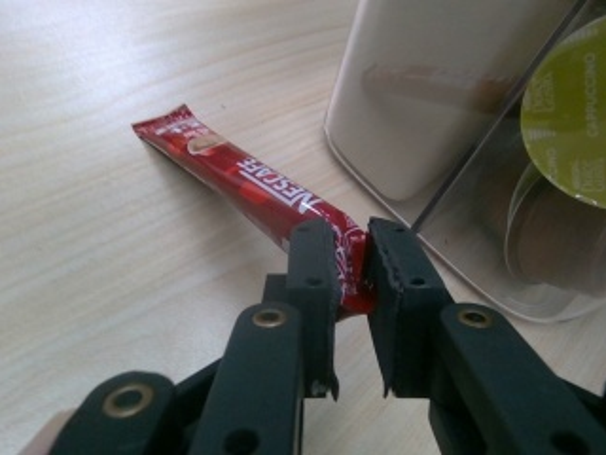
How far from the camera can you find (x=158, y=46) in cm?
22.2

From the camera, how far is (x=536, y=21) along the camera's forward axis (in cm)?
10.8

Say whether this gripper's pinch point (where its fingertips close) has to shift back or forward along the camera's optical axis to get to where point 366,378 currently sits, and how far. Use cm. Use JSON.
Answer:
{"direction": "forward", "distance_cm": 3.1}

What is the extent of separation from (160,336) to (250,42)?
0.592ft

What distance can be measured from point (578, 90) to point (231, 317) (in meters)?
0.125

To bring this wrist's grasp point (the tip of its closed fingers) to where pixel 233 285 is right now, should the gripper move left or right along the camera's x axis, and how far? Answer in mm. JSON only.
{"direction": "left", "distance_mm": 36}

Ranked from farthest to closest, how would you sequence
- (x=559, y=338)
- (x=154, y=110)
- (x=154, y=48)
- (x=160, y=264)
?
1. (x=154, y=48)
2. (x=154, y=110)
3. (x=559, y=338)
4. (x=160, y=264)

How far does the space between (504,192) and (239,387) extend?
0.435 feet

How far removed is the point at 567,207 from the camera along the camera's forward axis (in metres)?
0.134

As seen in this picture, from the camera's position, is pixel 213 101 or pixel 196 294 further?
pixel 213 101

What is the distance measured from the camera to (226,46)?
9.27 inches

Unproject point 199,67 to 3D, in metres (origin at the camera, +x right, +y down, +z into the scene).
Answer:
(-0.055, -0.085, 0.219)

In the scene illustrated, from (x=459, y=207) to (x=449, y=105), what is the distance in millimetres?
50

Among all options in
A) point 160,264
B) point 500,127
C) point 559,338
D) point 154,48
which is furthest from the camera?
point 154,48

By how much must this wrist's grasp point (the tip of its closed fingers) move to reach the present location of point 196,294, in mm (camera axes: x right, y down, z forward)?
(-49, 17, 34)

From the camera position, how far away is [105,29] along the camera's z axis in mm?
220

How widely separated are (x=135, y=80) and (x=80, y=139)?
0.152 ft

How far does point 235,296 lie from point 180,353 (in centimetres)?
2.7

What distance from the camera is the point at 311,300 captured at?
77 millimetres

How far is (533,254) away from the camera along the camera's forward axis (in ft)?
0.502

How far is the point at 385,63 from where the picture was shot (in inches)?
5.85

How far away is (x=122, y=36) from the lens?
0.220 meters

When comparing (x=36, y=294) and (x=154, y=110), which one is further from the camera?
(x=154, y=110)

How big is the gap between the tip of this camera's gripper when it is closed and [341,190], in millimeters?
81

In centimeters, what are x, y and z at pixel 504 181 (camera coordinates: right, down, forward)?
(7.3, -1.7, 14.8)

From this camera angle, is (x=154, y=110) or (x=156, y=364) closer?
(x=156, y=364)

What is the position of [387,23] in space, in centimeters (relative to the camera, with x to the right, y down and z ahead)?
(2.9, -7.0, 14.1)
